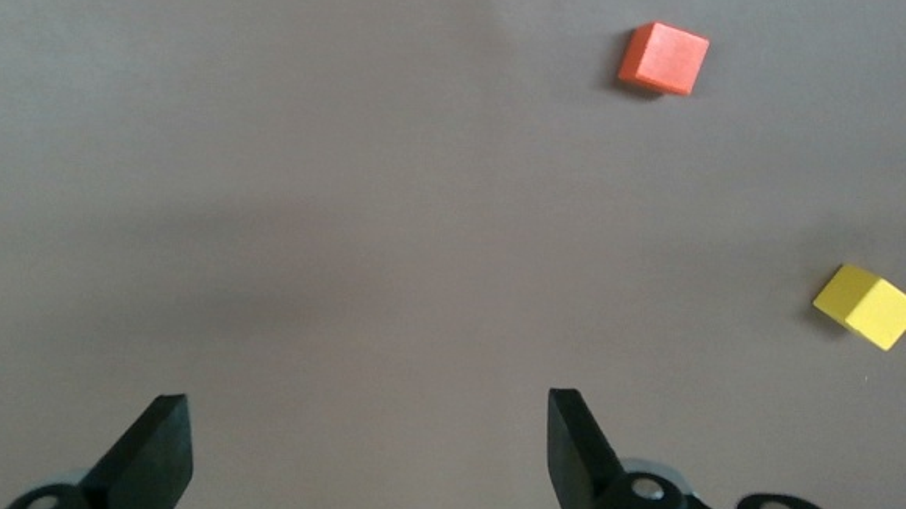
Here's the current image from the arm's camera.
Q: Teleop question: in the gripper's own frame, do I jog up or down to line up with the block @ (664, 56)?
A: Go up.
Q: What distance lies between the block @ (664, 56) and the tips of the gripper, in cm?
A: My estimate: 43.7 cm.
